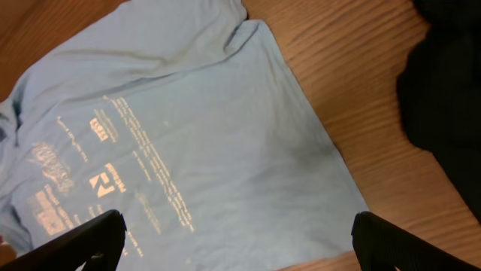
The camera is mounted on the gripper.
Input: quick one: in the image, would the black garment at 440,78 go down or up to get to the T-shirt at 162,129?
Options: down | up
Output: down
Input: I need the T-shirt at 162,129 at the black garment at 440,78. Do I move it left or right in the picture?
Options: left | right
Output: right
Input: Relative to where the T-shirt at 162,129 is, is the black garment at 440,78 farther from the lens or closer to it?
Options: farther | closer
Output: closer
